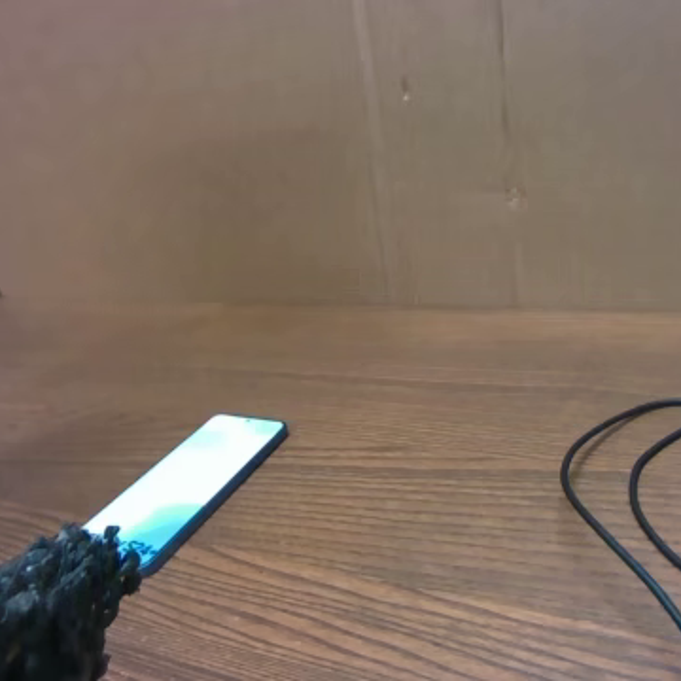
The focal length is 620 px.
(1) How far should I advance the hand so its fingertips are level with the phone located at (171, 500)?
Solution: The phone located at (171, 500) is 25.8 centimetres ahead.
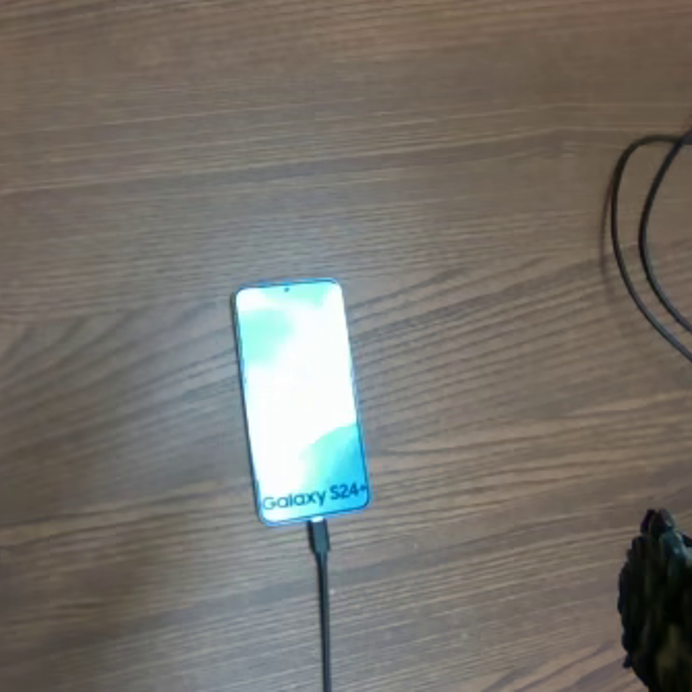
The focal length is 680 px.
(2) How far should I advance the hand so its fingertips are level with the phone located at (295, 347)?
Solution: The phone located at (295, 347) is 33.3 centimetres ahead.
